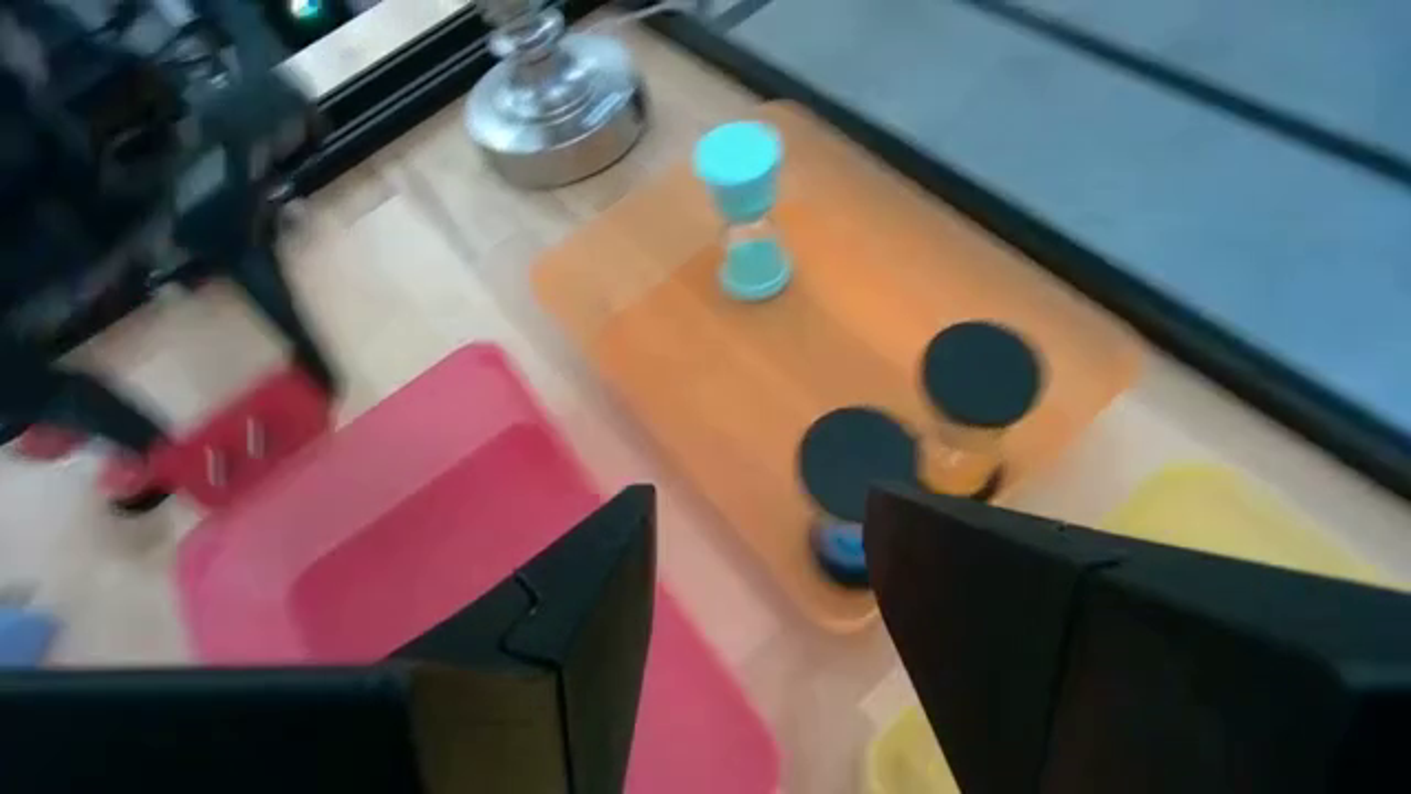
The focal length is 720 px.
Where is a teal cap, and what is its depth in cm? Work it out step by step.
Location: (741, 146)
Edge pixels: (737, 122), (737, 221)
Apparent size = 221 - 122 = 99 px
Actual size ≈ 5.1 cm
Distance from the camera = focal length · actual size / apparent size = 720 · 5.1 / 99 = 37.1 cm
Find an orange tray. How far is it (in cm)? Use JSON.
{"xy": [728, 371], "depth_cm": 41.5}
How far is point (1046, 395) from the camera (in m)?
0.372
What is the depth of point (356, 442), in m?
0.367
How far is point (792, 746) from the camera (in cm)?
31.4
